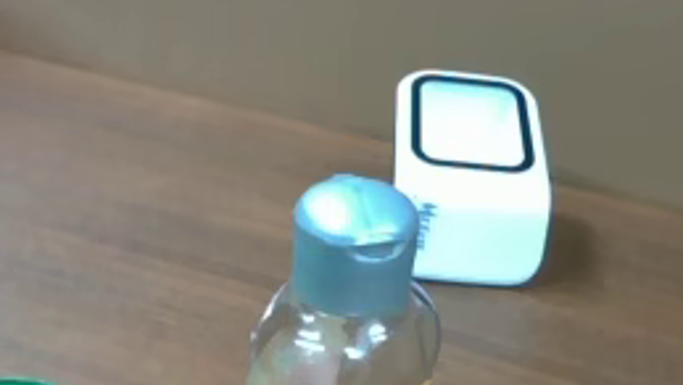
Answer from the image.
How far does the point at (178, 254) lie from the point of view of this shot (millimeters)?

About 497 millimeters

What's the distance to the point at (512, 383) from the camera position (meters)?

About 0.413 meters

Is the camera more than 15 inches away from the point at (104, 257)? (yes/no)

Yes

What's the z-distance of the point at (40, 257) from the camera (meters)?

About 0.484 meters

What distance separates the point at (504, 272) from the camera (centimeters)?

About 48.6 centimeters

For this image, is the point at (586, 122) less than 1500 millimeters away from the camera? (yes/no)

Yes

